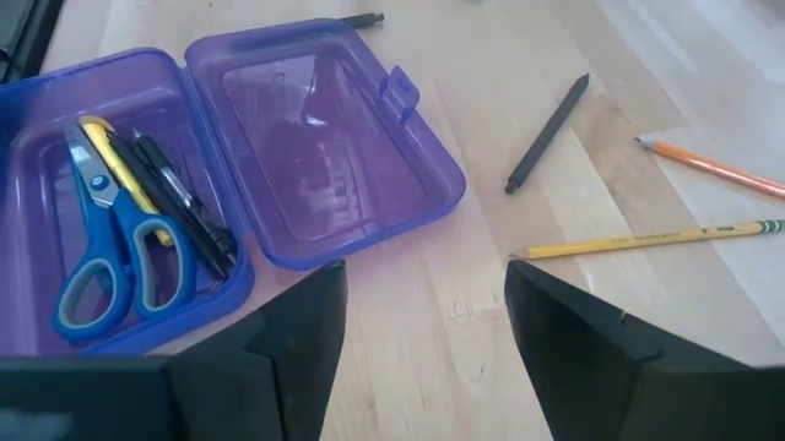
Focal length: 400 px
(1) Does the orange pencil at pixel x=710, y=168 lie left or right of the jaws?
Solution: Right
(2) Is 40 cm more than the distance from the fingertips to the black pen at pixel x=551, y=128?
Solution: Yes
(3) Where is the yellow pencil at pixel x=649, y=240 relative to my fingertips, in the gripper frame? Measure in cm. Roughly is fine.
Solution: Right 16 cm, down 5 cm, forward 14 cm
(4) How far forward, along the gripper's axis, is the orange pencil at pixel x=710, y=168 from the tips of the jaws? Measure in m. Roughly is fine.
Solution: 0.19 m
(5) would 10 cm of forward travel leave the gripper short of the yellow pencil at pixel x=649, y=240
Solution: Yes
